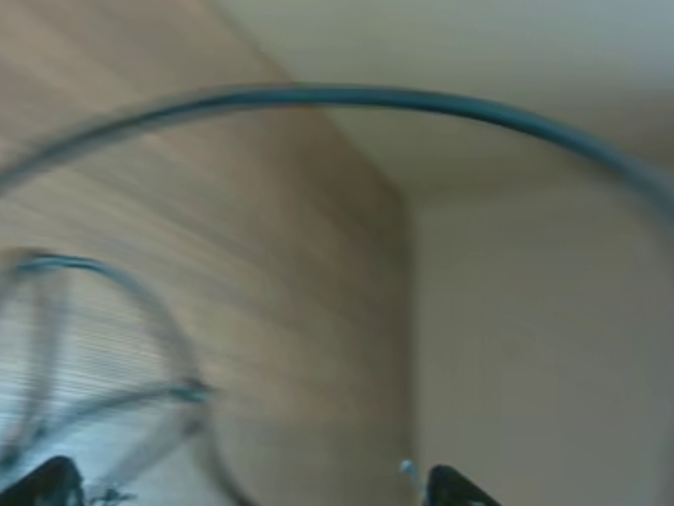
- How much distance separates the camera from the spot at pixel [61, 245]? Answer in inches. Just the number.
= 15.6
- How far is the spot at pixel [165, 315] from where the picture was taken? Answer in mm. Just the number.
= 482
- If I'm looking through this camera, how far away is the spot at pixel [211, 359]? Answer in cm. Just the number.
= 53.0
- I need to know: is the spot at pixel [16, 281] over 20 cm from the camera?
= Yes.
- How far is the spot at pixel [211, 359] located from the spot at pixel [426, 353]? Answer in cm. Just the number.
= 56.6
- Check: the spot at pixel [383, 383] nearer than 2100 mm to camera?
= Yes.
